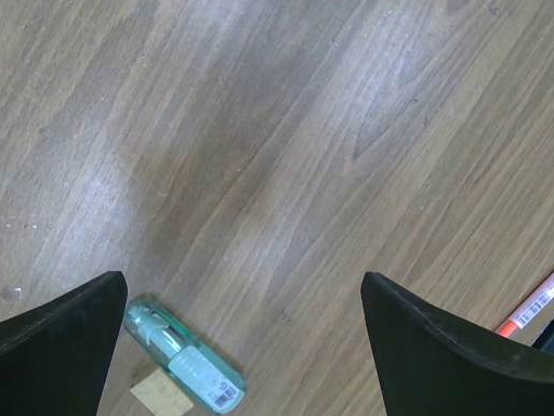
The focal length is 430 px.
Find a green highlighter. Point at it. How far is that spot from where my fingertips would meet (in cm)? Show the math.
Where the fingertips would meet: at (242, 282), depth: about 14.9 cm
Green highlighter: at (198, 369), depth: about 23.8 cm
Ahead = object depth - fingertip depth = 23.8 - 14.9 = 8.9 cm
Right of the fingertips: about -2.8 cm
Down from the fingertips: about 6.1 cm
Total distance = sqrt(ahead^2 + right^2 + down^2) = sqrt(8.9^2 + (-2.8)^2 + 6.1^2) = 11.1 cm
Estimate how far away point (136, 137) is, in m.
0.216
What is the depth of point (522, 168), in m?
0.254
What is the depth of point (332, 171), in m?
0.236
